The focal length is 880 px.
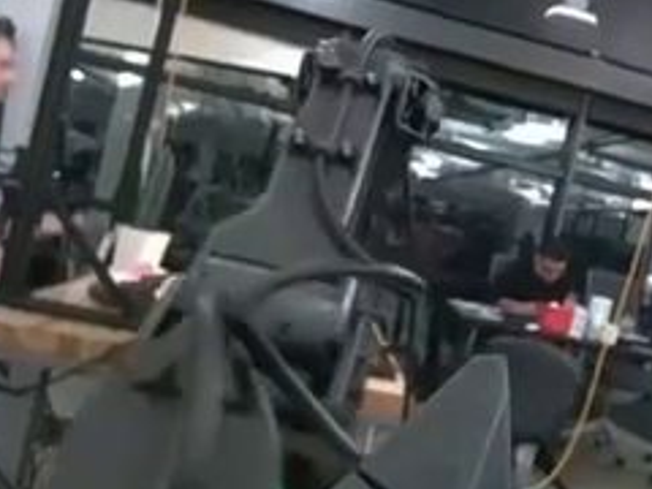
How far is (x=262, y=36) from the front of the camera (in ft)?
15.675

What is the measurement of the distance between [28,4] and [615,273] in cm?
311.0

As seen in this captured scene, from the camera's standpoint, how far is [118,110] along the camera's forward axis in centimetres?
392.0

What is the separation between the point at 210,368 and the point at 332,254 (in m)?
0.124

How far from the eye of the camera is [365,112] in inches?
17.11

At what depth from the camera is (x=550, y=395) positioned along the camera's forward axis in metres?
0.317

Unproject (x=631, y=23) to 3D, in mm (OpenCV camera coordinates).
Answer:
(1709, -1255, 4726)

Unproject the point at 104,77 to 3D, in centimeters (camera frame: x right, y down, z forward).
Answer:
(-88.1, -69.2, 392.5)

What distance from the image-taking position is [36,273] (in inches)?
78.77

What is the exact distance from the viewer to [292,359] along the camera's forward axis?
333 millimetres

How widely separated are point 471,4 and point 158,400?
4.799 m

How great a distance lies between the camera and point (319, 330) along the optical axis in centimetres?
33.8

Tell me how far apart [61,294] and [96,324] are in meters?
0.222

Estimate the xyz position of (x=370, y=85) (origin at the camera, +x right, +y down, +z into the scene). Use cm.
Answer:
(2.4, -8.0, 45.1)

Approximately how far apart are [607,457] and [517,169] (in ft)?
5.764

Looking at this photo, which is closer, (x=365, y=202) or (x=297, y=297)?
(x=297, y=297)

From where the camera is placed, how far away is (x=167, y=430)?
25.1cm

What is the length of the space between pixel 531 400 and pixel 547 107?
466.6 cm

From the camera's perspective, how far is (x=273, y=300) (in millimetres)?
342
